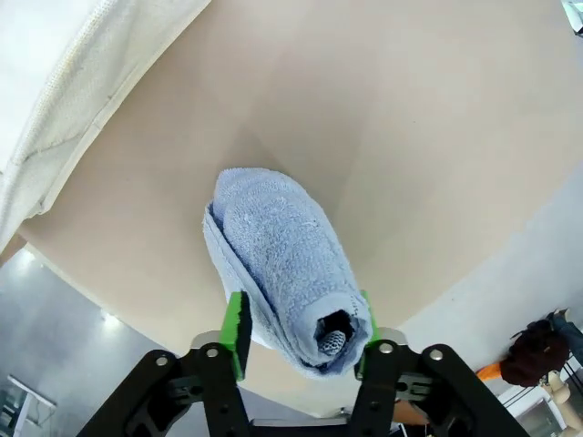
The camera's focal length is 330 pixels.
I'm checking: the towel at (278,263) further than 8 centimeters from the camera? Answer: Yes
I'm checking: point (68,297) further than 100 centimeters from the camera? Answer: Yes
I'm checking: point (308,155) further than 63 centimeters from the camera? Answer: No
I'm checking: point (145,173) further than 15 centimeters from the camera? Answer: Yes
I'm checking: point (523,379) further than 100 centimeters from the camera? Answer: Yes
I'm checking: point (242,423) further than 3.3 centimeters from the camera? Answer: Yes
